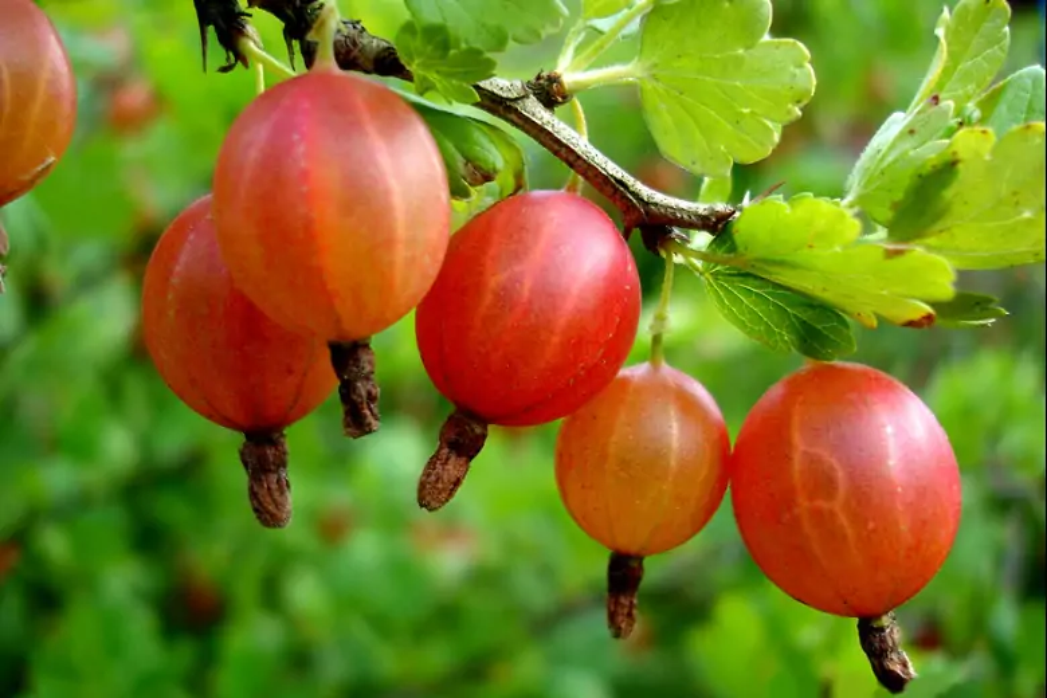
Grasp planning: width of the berry stem at (662, 312)? (Unit: centimeters) Just the number.
0.1
For the ripe red gooseberry at (334, 216), is its width over 3 cm?
no
How far would I have to move to get from the dried brown calyx at (451, 459) to the green leaf at (839, 262) in a straight line? (Unit: centimeters) Just the number.
3.4
Find which of the berry stem at (662, 312) and the green leaf at (839, 262) lies farther from the camera.
berry stem
What is the distance between the berry stem at (662, 312) and the ripe red gooseberry at (334, 216), measured point to point? (Unit: centimeters) Just the number.
4.6
How long do you think the berry stem at (662, 312) is? (Unit: centimeters) Just the number.
1.0
What's the real length of the ripe red gooseberry at (334, 216), longest dimension? (Unit: centimeters) Just the number.
2.6
What's the z-distance of the dried brown calyx at (451, 459) from the camera? (Unit: centimeters) Just the number.
13.4
